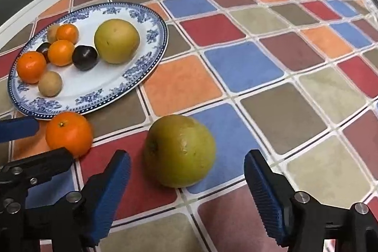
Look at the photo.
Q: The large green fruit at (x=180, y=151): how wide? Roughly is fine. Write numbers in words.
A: Two inches
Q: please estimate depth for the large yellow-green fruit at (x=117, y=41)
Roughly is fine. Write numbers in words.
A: Eight inches
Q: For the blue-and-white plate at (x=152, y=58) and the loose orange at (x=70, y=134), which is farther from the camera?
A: The blue-and-white plate
